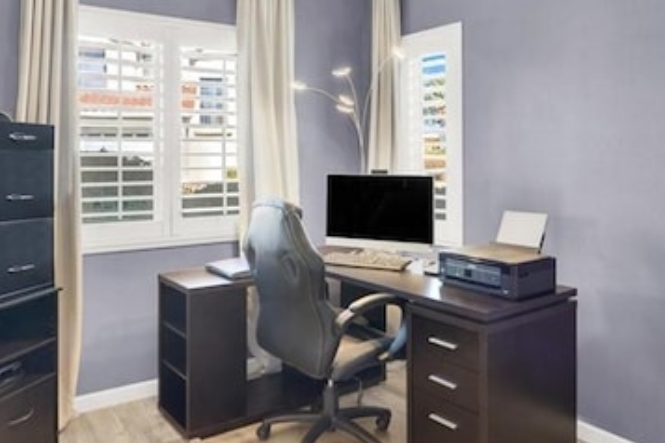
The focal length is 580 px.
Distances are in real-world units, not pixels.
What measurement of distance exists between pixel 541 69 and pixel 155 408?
271cm

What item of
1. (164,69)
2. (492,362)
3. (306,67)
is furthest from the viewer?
(306,67)

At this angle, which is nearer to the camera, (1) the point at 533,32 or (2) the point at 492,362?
(2) the point at 492,362

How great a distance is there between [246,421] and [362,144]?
1829 millimetres

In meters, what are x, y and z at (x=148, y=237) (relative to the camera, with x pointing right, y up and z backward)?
(-1.04, -0.08, -3.26)

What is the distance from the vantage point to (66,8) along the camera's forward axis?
276 centimetres

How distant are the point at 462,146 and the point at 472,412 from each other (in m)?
1.64

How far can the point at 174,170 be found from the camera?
331cm

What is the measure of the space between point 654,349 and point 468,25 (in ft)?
6.26

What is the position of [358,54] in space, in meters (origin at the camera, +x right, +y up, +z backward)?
(0.18, 1.19, -4.03)

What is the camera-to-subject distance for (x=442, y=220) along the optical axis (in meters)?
3.60

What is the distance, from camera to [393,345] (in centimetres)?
266

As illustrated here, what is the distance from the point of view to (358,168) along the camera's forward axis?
408 centimetres

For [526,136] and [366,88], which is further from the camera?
[366,88]

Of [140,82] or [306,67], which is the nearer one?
[140,82]

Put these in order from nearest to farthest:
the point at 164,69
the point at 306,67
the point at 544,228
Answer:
the point at 544,228 < the point at 164,69 < the point at 306,67

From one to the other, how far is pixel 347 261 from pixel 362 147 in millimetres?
1096

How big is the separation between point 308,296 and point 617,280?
1.43m

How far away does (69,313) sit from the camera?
115 inches

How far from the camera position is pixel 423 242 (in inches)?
116

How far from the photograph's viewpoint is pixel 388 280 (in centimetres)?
270

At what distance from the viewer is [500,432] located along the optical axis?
2.30 meters

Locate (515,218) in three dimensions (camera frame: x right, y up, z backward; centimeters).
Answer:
(84, 2, -275)
